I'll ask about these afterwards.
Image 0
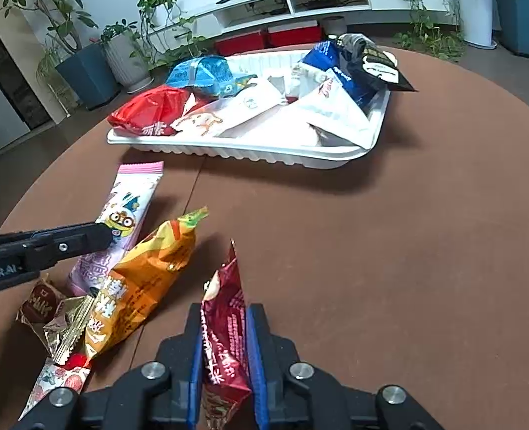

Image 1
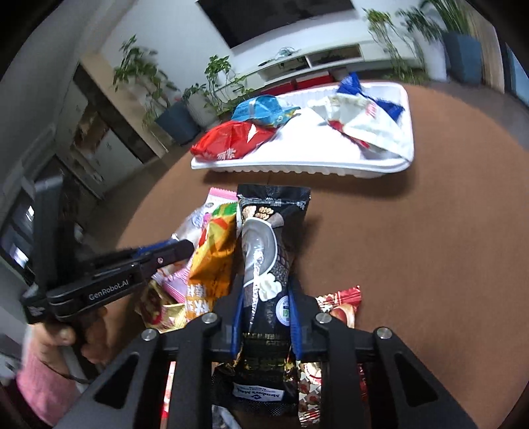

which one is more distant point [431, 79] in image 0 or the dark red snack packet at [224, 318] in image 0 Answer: Point [431, 79] in image 0, it's more distant.
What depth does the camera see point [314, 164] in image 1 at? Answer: 134 mm from the camera.
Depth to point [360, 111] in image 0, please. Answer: Roughly 168 mm from the viewpoint.
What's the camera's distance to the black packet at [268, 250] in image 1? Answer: Around 108 mm.
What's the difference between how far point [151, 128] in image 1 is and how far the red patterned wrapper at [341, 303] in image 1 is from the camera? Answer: Looks like 1981 mm.
